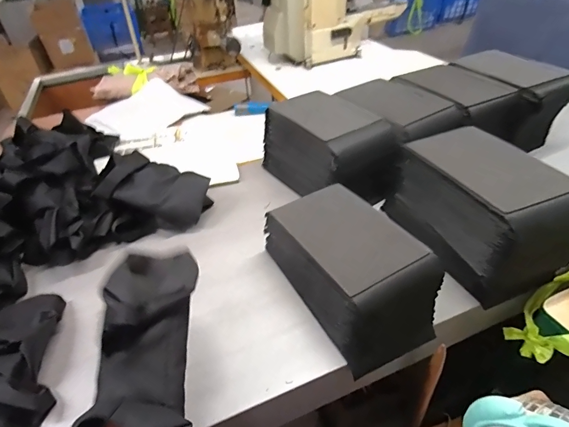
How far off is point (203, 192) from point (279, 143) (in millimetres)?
223

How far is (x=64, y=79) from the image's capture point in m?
1.515

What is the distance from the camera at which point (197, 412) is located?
0.486 metres

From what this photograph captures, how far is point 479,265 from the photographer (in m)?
0.578

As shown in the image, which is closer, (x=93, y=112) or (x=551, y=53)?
(x=93, y=112)

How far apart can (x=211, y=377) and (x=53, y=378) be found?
0.248m

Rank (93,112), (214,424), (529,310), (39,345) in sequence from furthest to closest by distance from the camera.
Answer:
1. (93,112)
2. (529,310)
3. (39,345)
4. (214,424)

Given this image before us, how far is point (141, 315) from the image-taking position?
0.389 meters

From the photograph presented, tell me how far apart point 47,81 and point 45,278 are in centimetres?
123.7

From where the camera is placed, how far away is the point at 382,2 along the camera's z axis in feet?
4.695

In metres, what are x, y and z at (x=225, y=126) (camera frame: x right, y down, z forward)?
(-0.190, -0.277, 1.105)

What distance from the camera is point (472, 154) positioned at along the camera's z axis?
636 millimetres

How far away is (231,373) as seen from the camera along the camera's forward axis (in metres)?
0.528

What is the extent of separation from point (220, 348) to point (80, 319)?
0.893ft

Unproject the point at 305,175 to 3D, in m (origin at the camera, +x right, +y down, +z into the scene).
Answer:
(0.047, -0.089, 0.825)

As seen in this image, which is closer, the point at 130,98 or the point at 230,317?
the point at 230,317

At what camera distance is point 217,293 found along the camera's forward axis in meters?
0.641

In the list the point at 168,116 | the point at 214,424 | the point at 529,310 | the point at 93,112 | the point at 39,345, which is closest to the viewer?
the point at 214,424

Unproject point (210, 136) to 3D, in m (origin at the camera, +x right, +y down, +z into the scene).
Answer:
(-0.228, -0.237, 1.052)

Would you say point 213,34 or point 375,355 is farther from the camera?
point 213,34

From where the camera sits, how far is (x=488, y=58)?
0.931 meters

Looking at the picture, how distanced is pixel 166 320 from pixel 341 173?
469mm

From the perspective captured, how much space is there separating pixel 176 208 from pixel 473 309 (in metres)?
0.583
